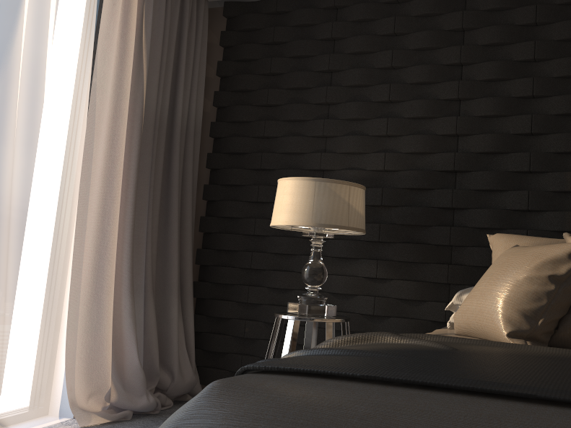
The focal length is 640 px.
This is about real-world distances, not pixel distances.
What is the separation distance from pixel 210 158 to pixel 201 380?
1.34 metres

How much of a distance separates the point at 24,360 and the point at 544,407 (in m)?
2.46

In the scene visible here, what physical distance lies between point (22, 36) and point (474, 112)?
7.04 ft

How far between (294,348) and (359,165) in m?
1.08

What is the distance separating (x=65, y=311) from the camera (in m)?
3.25

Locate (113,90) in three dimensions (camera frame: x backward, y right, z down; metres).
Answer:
(-3.42, -0.87, -0.64)

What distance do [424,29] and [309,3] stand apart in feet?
2.59

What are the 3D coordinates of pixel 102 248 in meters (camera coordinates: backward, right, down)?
(-3.35, -0.89, 0.17)

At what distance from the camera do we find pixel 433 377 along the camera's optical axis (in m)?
1.34

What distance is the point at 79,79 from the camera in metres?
3.23

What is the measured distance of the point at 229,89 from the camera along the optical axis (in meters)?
4.09

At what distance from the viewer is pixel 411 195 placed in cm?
342

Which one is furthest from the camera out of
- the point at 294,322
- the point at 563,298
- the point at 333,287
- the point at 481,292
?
the point at 333,287

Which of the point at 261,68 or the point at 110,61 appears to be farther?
the point at 261,68

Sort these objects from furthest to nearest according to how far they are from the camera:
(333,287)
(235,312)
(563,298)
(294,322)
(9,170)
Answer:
(235,312), (333,287), (294,322), (9,170), (563,298)

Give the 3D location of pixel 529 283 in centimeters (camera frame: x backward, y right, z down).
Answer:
(-201, 80, 23)

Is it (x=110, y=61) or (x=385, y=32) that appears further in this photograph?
(x=385, y=32)

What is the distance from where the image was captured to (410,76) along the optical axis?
3.48m

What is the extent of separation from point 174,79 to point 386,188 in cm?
147

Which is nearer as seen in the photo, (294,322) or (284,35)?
(294,322)

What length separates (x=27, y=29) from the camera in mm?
2925

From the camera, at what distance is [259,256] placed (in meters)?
3.82

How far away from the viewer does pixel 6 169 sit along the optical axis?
2814mm
